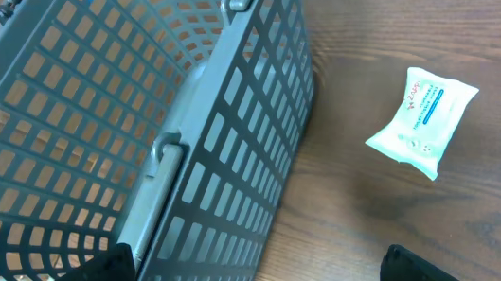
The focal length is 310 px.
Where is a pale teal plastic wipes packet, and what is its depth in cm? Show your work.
Pixel: (411, 141)
Edge pixels: (399, 162), (445, 78)
Size in the image = sqrt((445 - 399)**2 + (162 - 78)**2) = 96 px
Real size ~ 12.2 cm
Depth = focal length * real size / size in the image = 310 * 12.2 / 96 = 39.4 cm
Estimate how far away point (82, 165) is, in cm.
38.4
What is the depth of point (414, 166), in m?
0.376
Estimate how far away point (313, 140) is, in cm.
44.1
